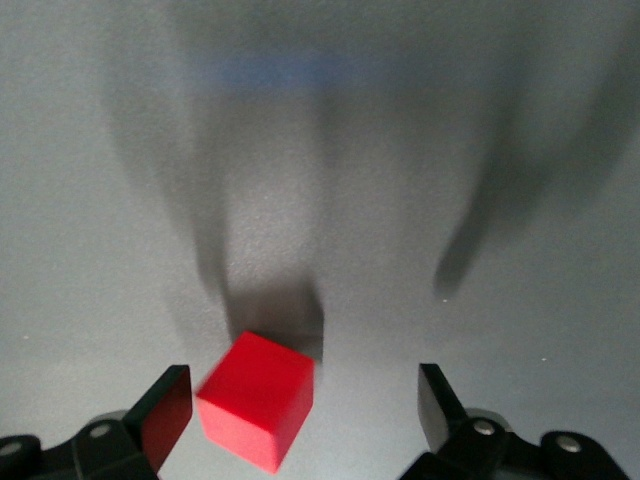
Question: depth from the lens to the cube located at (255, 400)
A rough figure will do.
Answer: 14 cm

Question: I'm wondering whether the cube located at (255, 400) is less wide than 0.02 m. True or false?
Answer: false

